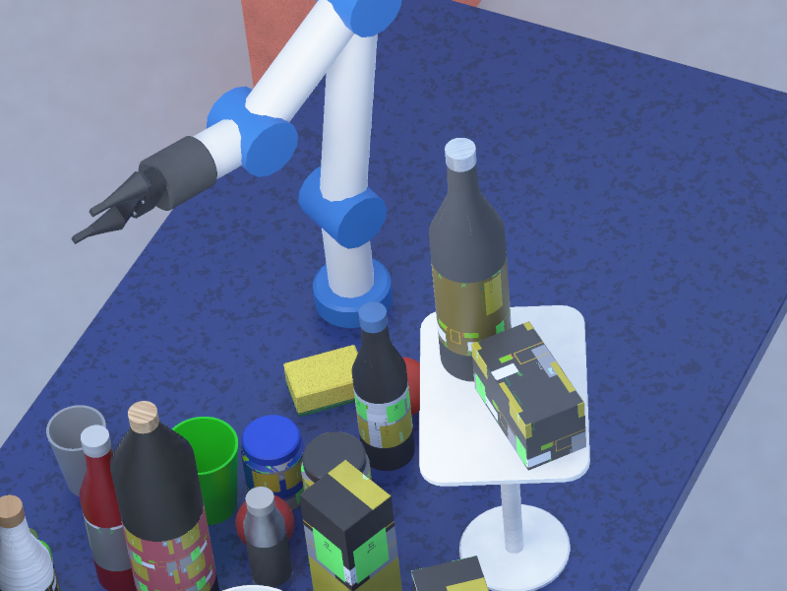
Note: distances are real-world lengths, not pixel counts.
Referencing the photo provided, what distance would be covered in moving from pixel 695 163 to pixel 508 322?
672 mm

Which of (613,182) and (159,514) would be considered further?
(613,182)

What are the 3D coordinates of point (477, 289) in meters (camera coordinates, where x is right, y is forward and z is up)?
(0.084, 3.162, 0.006)

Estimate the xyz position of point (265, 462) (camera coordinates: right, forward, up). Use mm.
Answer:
(-140, 3440, -181)

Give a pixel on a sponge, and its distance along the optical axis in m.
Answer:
[322, 380], 3.586 m

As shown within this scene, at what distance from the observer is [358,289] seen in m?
3.663

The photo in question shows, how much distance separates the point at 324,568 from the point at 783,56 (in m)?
2.187

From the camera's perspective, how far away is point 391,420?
3475 mm

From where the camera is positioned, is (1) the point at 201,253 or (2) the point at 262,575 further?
(1) the point at 201,253

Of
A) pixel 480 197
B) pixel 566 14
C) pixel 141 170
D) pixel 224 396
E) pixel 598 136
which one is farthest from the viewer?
pixel 566 14

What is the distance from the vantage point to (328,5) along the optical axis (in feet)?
11.095

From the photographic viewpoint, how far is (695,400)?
140.72 inches

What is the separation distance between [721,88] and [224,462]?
2.765ft

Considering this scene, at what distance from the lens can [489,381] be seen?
125.74 inches

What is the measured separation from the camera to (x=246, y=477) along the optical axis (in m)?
3.485

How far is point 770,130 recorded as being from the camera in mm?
3857

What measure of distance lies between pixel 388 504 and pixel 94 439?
31.4cm

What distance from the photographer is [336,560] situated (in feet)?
10.796
